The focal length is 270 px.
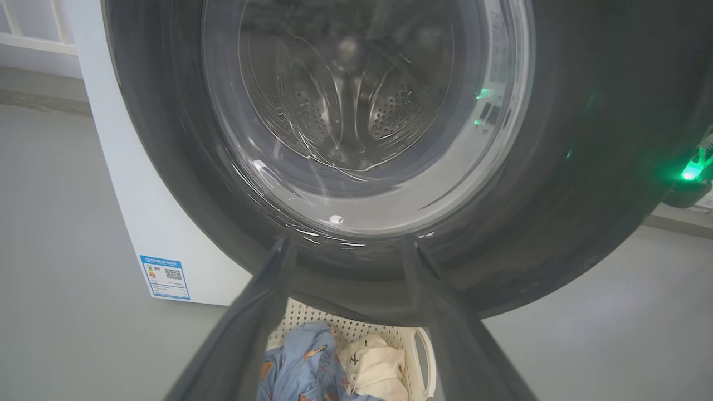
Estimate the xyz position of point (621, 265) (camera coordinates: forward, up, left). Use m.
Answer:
(1.059, -0.208, -1.061)

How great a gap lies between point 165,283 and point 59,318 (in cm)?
20.0

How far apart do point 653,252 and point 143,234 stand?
190.6cm

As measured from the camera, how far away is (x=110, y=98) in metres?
0.308

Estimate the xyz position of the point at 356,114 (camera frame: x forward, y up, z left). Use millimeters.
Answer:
(381, 139, 1)

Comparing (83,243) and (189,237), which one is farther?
(83,243)

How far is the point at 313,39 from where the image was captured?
32.4cm

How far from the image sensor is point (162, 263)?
46.2cm

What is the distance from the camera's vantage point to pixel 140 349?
1.501 ft

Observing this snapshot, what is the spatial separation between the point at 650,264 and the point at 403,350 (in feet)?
4.471

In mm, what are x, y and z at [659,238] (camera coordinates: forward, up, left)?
(1351, -127, -1576)

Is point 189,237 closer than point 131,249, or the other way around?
point 189,237

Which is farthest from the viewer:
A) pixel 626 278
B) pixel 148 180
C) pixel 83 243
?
pixel 626 278

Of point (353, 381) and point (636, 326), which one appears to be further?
point (636, 326)

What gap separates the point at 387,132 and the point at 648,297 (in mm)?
1198

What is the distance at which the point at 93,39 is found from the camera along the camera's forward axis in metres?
0.273

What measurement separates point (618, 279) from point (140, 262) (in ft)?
4.740

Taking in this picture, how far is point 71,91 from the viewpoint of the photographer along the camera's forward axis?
1050 mm

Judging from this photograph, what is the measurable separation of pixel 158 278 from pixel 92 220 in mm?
378

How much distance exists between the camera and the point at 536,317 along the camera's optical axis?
0.735 metres

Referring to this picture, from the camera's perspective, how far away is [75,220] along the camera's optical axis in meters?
0.653

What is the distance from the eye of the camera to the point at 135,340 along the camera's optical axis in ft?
1.527

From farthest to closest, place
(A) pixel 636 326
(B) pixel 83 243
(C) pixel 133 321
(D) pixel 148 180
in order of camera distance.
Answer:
(A) pixel 636 326 > (B) pixel 83 243 > (C) pixel 133 321 > (D) pixel 148 180
